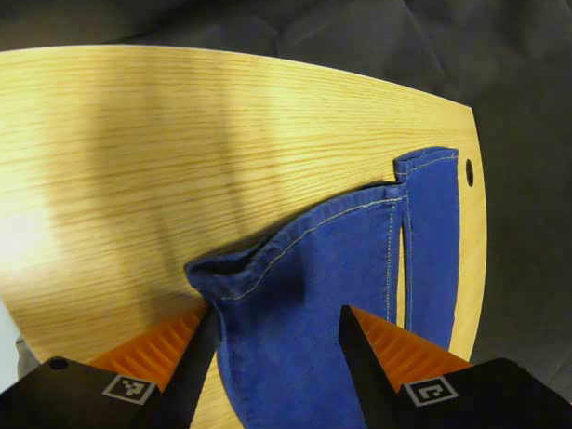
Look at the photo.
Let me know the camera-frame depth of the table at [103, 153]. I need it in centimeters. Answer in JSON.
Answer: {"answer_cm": 11.4}
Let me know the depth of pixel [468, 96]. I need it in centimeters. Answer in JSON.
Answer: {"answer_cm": 54.8}
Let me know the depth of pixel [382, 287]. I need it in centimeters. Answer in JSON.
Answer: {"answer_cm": 26.9}
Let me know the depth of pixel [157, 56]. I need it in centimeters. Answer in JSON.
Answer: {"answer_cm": 12.5}
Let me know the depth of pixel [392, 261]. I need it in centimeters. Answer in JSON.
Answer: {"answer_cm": 28.0}
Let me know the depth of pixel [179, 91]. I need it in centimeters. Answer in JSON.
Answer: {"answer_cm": 13.7}
